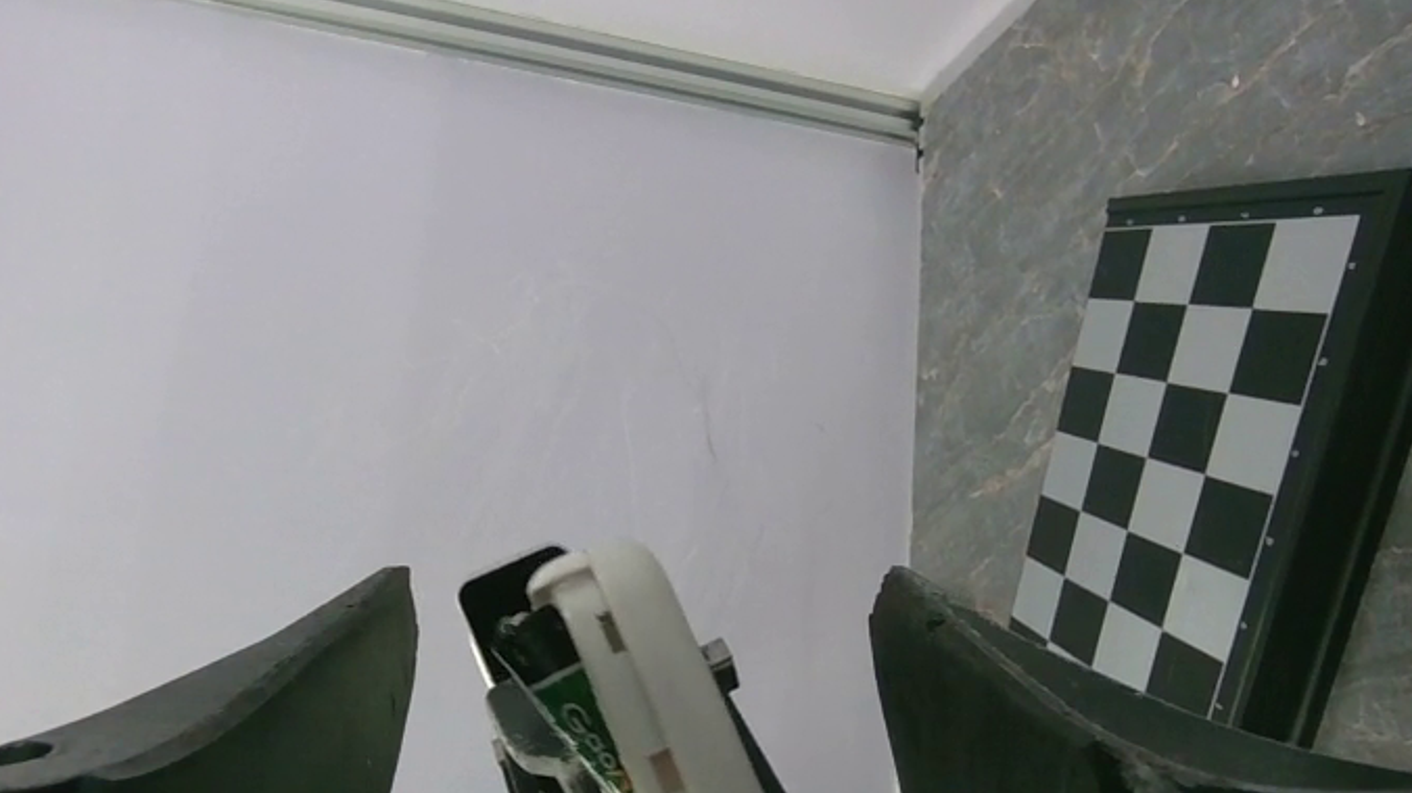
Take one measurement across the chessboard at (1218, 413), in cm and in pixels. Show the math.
Actual size ≈ 15.4 cm
Edge pixels: (1072, 368), (1399, 469)
Size in the image = sqrt((1399 - 1072)^2 + (469 - 368)^2) = 342 px
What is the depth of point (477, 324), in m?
0.722
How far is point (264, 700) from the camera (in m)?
0.091
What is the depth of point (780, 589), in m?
0.757
